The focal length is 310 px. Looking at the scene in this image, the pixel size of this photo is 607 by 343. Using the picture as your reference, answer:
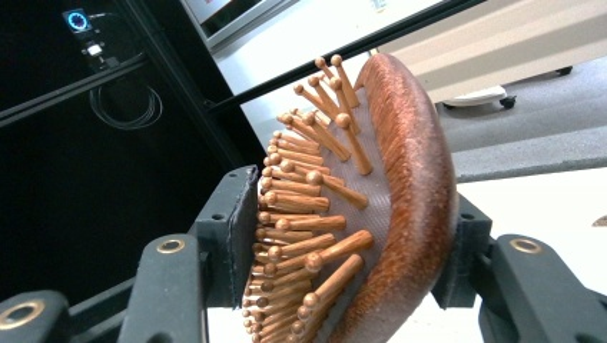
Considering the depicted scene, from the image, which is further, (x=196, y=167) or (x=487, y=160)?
(x=196, y=167)

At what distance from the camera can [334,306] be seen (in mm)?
83

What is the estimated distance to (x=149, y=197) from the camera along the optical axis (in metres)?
1.335

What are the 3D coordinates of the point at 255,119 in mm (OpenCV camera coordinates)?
(-239, -264, 1579)

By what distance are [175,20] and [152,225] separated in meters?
0.880

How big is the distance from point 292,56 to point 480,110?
1080 mm

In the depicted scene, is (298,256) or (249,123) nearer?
(298,256)

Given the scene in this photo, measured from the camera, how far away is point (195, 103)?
137.7cm

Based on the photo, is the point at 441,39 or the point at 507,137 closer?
the point at 441,39

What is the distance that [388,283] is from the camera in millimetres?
66

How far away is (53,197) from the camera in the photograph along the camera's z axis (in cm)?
109.1

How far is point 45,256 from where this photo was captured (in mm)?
1057

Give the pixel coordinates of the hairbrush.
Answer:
(372, 207)

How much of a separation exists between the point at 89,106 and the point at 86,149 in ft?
0.561

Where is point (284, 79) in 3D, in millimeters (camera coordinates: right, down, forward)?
(-66, -329, 1111)

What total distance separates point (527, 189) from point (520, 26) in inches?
38.76

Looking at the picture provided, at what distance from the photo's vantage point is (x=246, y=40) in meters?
1.412

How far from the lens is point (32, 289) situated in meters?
1.023
